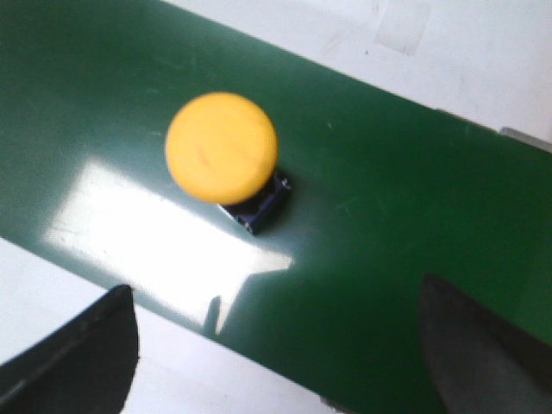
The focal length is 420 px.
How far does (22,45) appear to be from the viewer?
0.762 feet

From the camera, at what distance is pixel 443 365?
102 millimetres

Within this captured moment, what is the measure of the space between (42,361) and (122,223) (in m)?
0.140

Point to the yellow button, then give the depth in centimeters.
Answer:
[222, 149], 12.8 centimeters

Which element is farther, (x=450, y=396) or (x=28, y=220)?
(x=28, y=220)

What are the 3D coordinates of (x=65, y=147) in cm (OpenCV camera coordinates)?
(-10.7, -2.5, 22.1)

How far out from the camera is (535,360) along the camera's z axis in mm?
73

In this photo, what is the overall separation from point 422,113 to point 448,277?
0.269 ft

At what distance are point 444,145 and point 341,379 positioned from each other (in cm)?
12.3

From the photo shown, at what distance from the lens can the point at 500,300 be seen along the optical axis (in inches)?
7.84

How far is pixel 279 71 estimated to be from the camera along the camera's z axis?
22.4cm

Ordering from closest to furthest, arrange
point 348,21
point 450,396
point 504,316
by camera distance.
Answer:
point 450,396 → point 504,316 → point 348,21

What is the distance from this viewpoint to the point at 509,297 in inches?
7.84

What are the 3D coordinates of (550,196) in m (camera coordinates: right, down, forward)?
(0.134, -0.001, 0.207)

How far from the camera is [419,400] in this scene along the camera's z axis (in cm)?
19.3

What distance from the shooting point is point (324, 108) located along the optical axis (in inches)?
8.63

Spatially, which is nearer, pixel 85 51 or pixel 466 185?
pixel 466 185

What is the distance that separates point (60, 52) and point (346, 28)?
18.3cm
